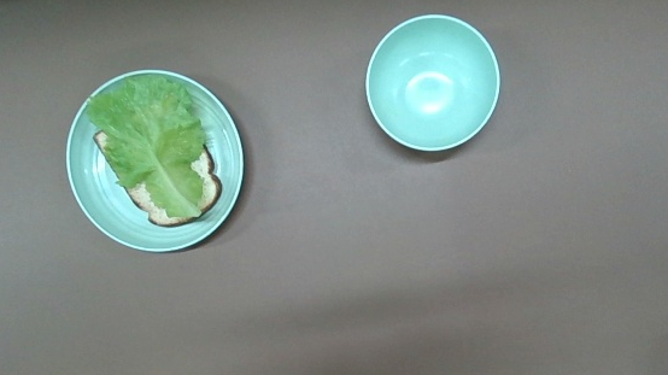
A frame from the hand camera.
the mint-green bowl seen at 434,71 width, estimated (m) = 0.132
